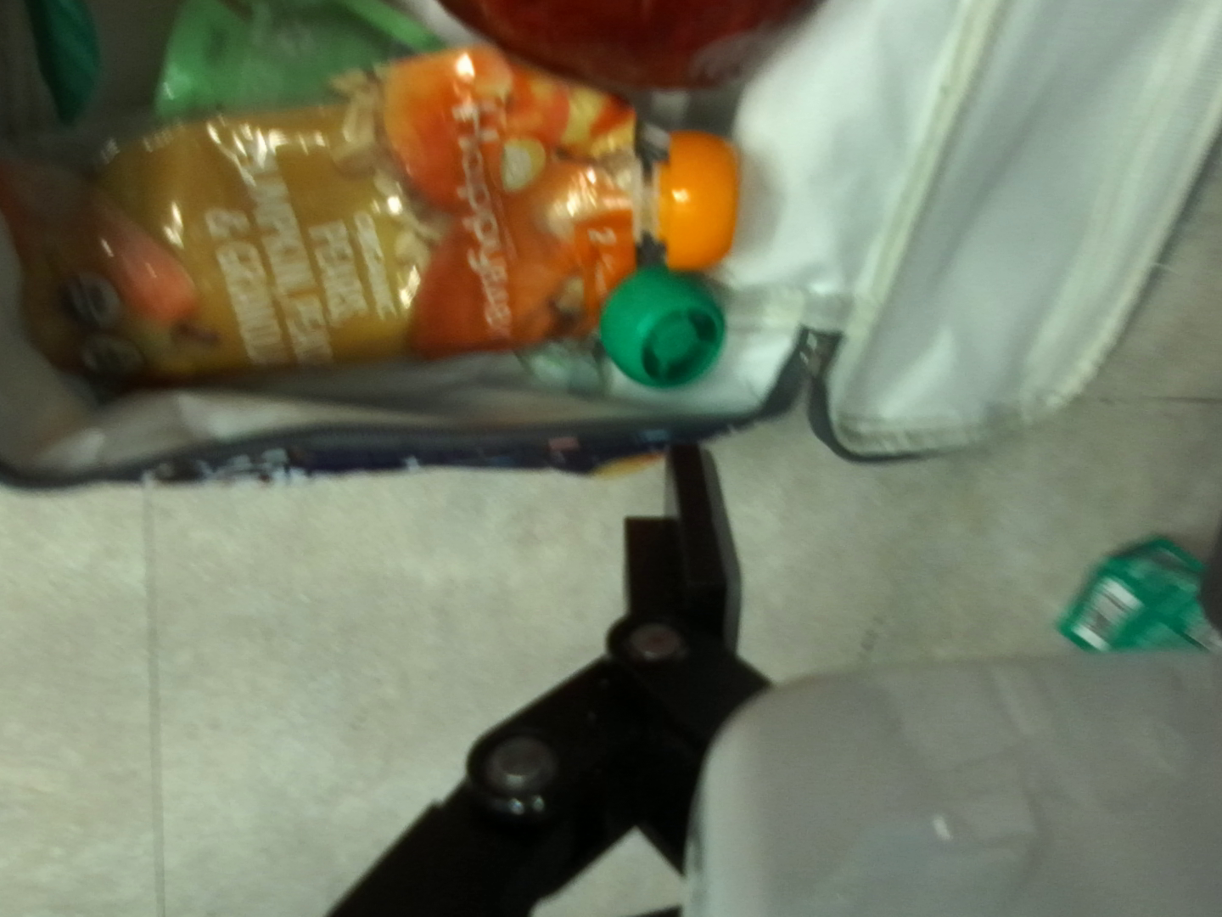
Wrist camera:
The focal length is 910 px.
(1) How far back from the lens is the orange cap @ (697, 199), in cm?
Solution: 21.7 cm
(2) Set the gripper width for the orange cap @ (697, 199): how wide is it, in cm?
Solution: 1.9 cm
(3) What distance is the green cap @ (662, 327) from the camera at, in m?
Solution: 0.235 m
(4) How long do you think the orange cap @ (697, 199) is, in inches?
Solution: 1.3 in
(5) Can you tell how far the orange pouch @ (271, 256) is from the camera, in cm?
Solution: 20.0 cm
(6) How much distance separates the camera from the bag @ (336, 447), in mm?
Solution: 190 mm
